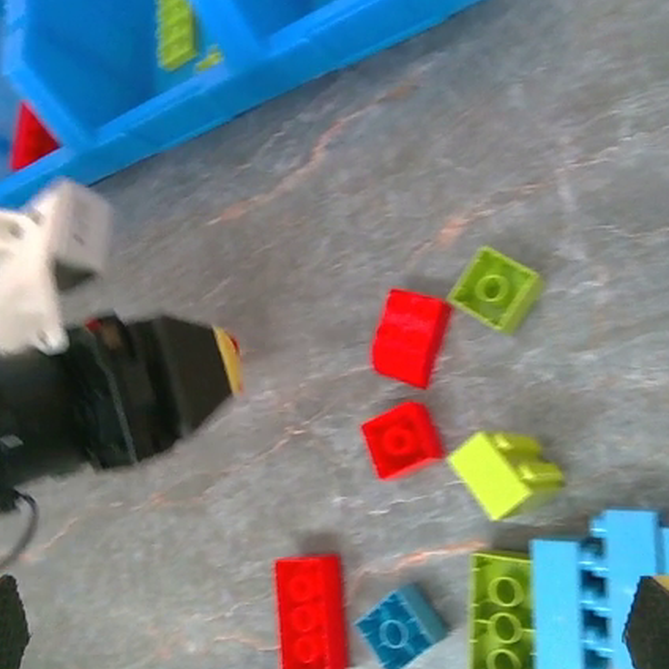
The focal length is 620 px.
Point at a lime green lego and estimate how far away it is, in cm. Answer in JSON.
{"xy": [496, 289], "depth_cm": 30.5}
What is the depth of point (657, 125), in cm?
29.0
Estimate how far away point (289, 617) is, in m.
0.34
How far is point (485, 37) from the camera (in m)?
0.34
